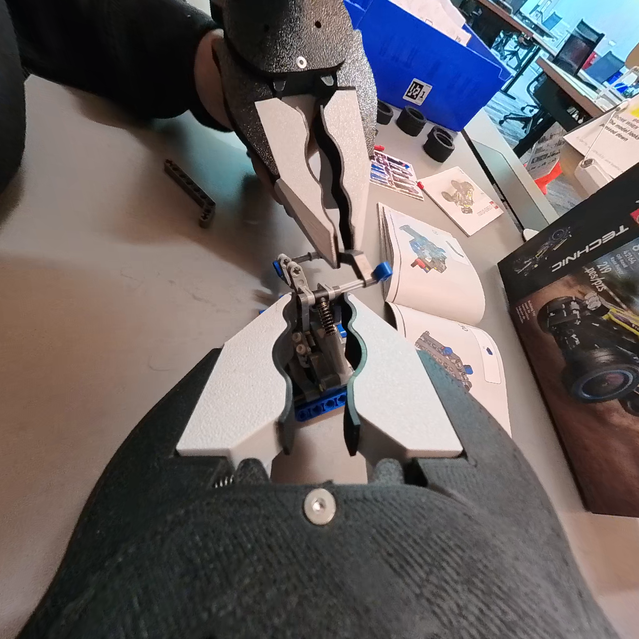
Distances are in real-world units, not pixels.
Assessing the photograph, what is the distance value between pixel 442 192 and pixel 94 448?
1.460 ft

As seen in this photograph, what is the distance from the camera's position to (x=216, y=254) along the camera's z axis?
0.641 feet

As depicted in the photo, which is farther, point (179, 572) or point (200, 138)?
point (200, 138)

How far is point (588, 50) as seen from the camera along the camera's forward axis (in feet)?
9.505

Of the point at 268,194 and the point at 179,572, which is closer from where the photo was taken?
the point at 179,572

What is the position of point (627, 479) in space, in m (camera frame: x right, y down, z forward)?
(0.220, 0.115, 0.192)

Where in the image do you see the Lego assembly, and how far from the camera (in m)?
(319, 349), 0.150 m

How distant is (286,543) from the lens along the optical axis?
45 millimetres

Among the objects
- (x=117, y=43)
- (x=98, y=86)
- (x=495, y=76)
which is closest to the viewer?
(x=117, y=43)

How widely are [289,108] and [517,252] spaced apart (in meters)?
0.301

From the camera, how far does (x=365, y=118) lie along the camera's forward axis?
0.166 metres

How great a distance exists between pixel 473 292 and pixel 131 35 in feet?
1.102

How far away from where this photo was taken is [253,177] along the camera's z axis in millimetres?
249

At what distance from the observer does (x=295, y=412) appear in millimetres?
147

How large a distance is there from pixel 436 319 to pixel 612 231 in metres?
0.167

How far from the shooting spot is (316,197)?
0.530 ft

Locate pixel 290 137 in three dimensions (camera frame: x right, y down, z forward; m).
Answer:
(-0.017, -0.104, 0.154)

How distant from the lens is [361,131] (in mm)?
166

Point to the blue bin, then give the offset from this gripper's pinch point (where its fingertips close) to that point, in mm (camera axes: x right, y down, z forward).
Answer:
(425, 59), offset (161, -382, 255)

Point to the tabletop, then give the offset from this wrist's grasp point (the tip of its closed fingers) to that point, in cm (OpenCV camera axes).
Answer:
(104, 311), offset (-12.1, 1.0, -0.2)
